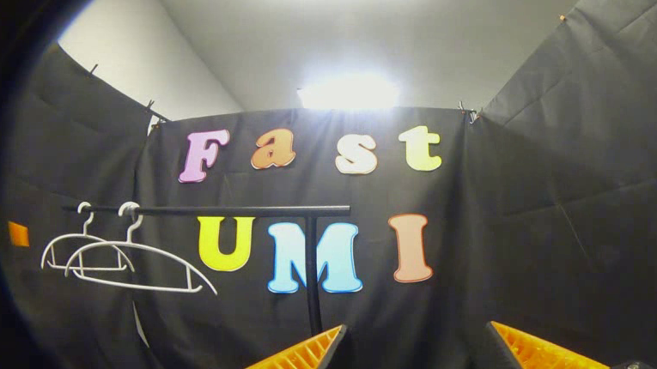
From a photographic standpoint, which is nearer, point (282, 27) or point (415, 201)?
point (415, 201)

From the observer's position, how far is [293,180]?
1.249 m

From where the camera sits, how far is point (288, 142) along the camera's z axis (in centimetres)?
135.6

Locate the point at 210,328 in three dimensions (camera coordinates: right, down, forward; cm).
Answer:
(-56.6, 65.3, 96.5)

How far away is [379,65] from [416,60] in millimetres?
392

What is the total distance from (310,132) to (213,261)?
2.693 feet

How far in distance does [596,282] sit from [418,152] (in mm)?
993

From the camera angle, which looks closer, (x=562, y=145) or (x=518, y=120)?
(x=562, y=145)

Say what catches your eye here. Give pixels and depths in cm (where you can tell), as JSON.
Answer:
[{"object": "rail", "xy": [208, 211], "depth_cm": 44.8}, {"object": "hangers", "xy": [122, 262]}]

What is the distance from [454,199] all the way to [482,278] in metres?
0.409

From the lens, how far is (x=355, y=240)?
1067 millimetres

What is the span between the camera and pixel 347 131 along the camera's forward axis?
133.2 cm

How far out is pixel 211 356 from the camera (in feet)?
2.971

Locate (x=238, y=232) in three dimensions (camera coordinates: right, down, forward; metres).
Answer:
(-0.410, 0.227, 1.164)

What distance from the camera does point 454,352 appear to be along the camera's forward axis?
2.816ft

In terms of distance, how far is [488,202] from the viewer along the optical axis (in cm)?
91.4

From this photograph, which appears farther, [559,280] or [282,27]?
[282,27]

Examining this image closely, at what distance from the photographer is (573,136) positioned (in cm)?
44.2
